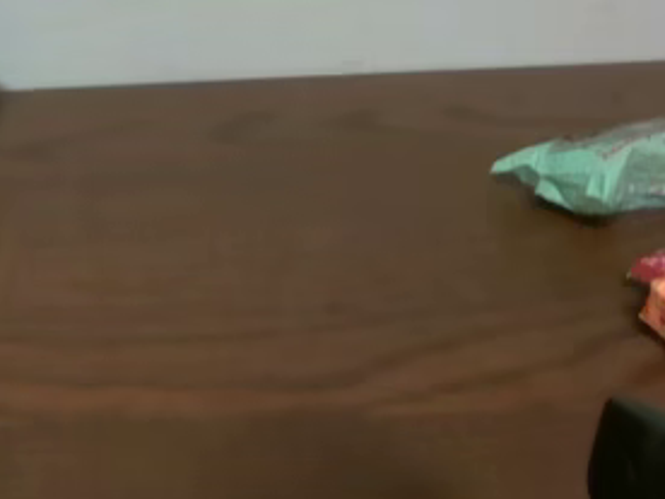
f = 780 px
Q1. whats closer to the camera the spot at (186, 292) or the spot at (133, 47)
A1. the spot at (186, 292)

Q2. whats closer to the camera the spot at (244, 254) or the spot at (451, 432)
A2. the spot at (451, 432)

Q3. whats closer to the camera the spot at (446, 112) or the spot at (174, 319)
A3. the spot at (174, 319)

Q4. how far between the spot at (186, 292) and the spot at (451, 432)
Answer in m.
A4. approximately 0.141 m

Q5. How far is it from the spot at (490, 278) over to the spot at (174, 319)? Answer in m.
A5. approximately 0.157 m

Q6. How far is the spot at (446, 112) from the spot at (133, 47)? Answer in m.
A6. approximately 0.237 m

